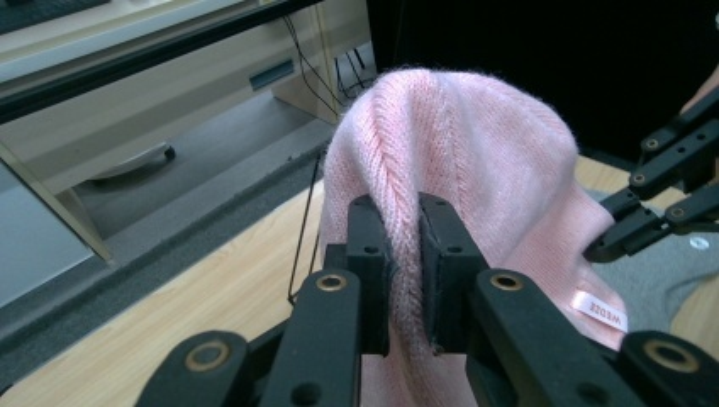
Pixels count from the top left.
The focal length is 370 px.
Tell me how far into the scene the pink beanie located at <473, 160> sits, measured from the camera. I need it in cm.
12.5 cm
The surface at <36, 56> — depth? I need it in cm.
96.9 cm
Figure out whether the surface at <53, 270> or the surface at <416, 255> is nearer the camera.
The surface at <416, 255>
